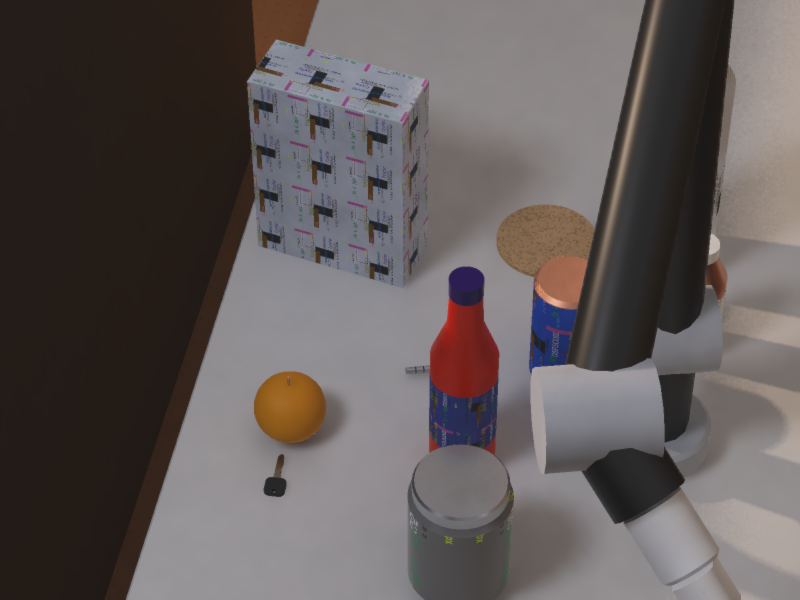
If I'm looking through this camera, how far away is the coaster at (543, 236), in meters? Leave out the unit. 2.25
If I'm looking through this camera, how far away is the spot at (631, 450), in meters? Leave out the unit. 1.55
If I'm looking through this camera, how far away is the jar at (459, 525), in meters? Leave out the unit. 1.85
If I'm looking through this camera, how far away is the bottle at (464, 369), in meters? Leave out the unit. 1.93
